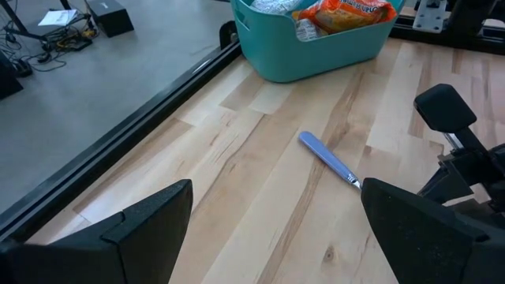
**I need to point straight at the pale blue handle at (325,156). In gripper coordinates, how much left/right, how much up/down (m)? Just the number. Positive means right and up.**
(+0.074, -0.063)

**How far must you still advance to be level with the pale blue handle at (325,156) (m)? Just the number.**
0.188

